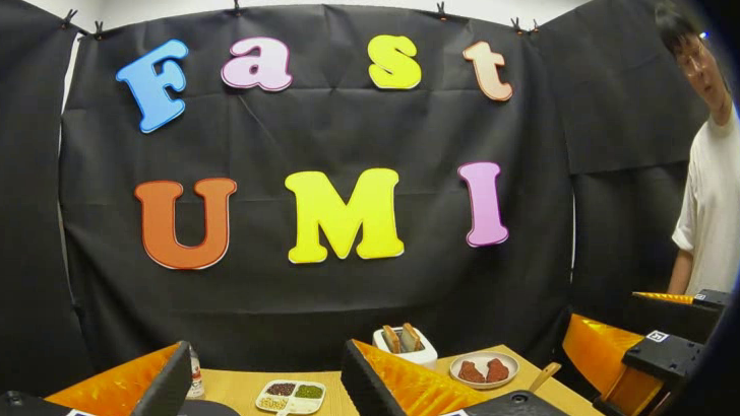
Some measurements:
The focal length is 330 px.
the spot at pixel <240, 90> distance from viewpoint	85.7cm
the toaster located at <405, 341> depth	68.4cm
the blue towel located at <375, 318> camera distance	not in view
